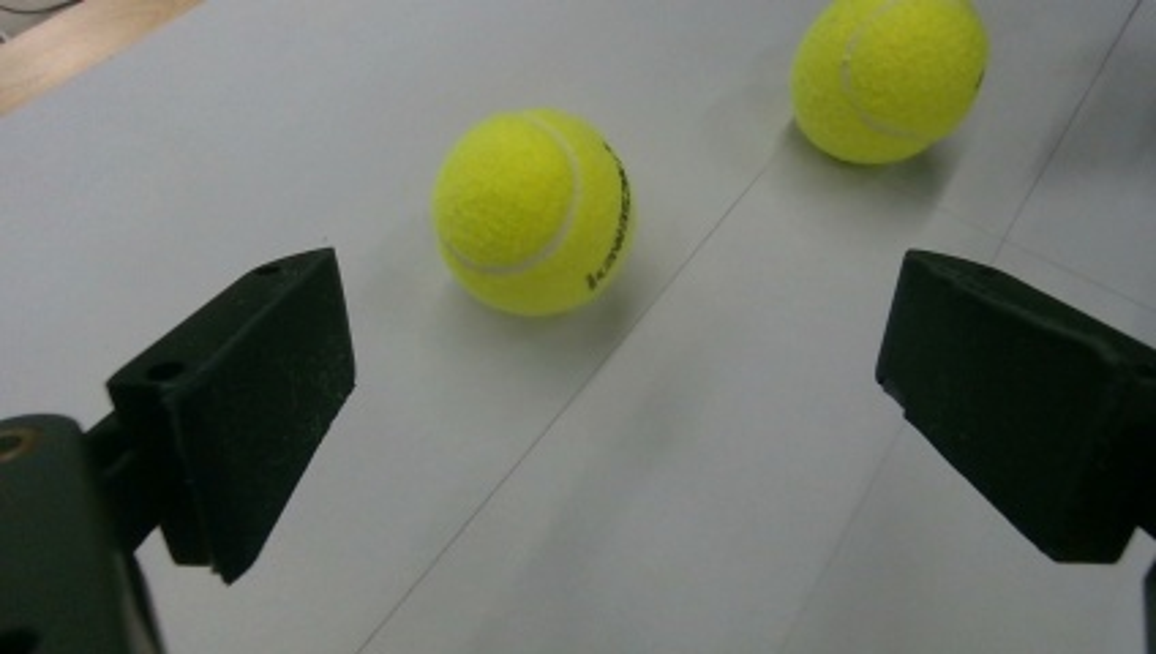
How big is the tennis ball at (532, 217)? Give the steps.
Actual size ~ 6.2 cm
Endpoints: (516, 114), (549, 315)
Size in the image = sqrt((549 - 516)**2 + (315 - 114)**2) = 204 px
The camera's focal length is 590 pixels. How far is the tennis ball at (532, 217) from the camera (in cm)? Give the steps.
Distance = focal length * actual size / size in the image = 590 * 6.2 / 204 = 17.9 cm
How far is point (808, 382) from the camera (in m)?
0.202
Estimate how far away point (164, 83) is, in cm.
28.5
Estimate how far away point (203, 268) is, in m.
0.229
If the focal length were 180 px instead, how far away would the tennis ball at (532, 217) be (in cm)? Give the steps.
Distance = focal length * actual size / size in the image = 180 * 6.2 / 204 = 5.5 cm
